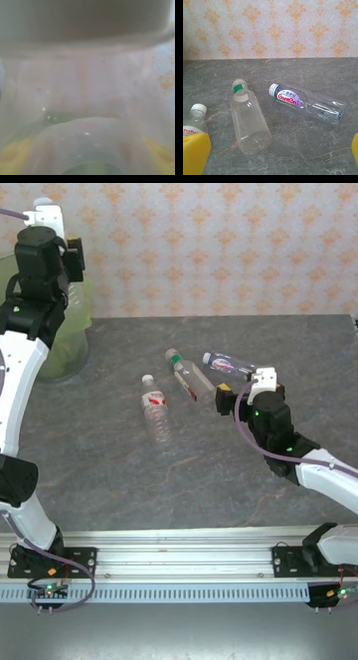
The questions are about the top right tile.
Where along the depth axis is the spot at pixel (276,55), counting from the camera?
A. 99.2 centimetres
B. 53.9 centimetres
B. 53.9 centimetres
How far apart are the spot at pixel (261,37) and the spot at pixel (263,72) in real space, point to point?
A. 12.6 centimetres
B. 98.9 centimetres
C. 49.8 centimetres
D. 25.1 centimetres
A. 12.6 centimetres
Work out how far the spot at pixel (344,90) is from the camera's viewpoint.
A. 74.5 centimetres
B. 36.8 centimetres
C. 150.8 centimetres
B. 36.8 centimetres
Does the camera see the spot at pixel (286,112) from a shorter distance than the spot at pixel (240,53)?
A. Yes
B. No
A. Yes
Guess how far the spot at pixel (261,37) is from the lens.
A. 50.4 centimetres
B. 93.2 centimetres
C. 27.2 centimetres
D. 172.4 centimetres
A. 50.4 centimetres
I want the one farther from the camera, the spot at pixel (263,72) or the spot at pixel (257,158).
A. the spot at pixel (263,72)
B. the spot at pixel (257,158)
A. the spot at pixel (263,72)
